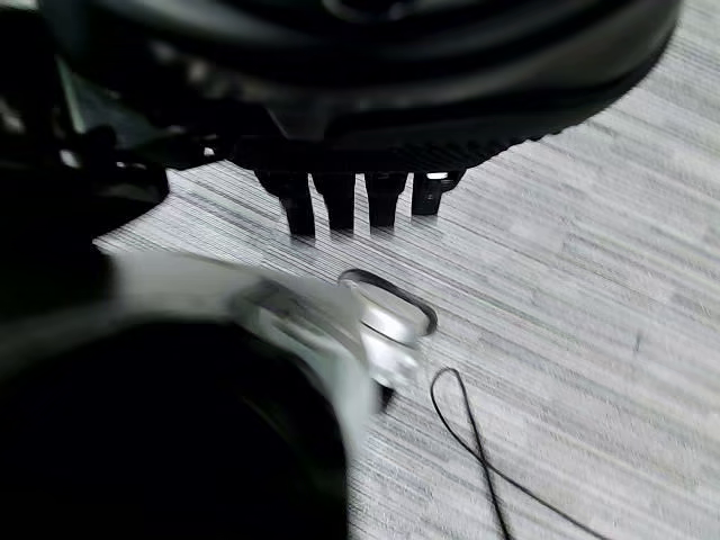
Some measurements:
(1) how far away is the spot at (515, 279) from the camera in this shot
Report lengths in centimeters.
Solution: 62.1 centimeters.
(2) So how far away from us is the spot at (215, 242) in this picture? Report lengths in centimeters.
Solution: 64.5 centimeters.
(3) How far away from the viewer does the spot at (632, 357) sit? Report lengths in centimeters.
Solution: 60.1 centimeters.
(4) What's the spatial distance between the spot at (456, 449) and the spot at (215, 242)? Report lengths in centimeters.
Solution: 60.0 centimeters.
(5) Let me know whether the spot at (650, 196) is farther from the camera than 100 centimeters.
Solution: Nope.
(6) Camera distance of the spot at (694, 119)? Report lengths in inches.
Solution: 23.8 inches.
